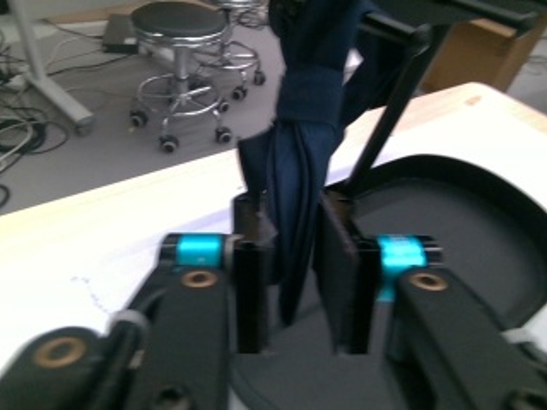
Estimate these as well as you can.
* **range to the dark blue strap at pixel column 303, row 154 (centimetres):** 9.9
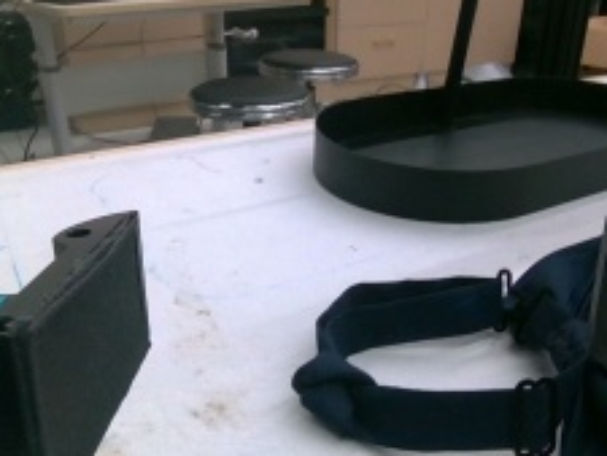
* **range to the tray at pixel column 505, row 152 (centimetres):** 41.9
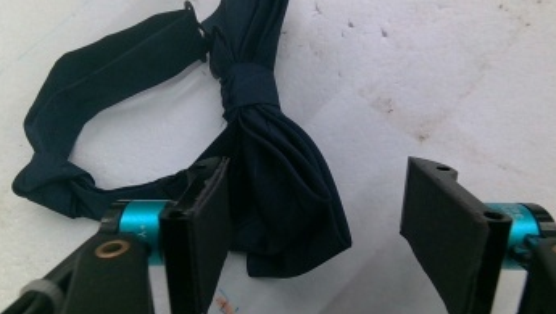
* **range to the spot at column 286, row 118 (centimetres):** 10.0
